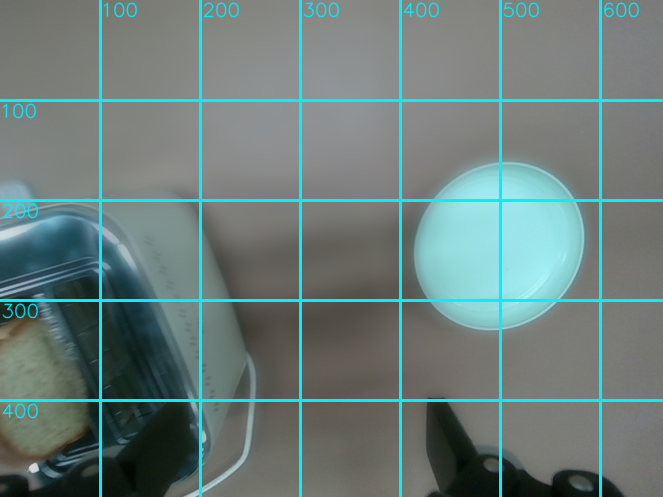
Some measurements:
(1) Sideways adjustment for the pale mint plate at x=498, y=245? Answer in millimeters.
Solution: 206mm right
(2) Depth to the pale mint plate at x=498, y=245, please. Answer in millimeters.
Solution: 478mm
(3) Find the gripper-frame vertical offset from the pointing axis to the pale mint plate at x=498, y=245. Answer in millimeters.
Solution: 43mm up
